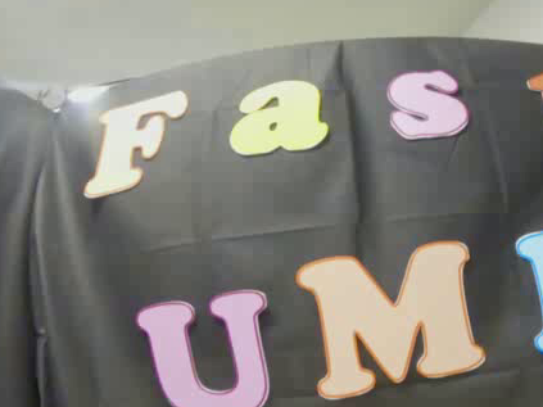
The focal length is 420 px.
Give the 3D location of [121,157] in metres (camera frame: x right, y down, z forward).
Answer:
(-0.423, -0.170, 1.132)

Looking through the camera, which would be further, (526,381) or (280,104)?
(280,104)

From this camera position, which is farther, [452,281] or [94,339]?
[94,339]

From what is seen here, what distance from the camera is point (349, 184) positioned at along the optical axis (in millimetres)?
955

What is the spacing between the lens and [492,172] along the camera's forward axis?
902 mm

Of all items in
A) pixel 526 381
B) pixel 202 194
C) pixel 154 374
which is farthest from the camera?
pixel 202 194

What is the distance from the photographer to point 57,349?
3.031ft

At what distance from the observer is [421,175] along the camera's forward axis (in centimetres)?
93.1

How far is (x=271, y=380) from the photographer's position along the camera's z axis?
2.676 ft

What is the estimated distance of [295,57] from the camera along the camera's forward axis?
116.6cm

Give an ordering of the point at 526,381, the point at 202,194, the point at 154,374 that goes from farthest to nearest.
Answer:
the point at 202,194, the point at 154,374, the point at 526,381

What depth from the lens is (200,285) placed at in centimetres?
92.9

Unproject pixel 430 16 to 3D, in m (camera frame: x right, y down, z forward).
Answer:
(0.922, -1.584, 2.567)

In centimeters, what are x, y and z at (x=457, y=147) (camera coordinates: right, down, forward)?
(42.8, -17.5, 94.7)

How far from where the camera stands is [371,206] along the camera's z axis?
922 millimetres

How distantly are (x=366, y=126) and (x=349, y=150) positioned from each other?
0.296ft

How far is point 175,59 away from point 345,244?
244.4cm

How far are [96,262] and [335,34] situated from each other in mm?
2461

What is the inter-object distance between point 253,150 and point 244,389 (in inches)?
24.90

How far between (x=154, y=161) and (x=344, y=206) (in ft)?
1.717

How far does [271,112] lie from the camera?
42.71 inches

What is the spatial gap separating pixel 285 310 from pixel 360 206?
1.010 feet
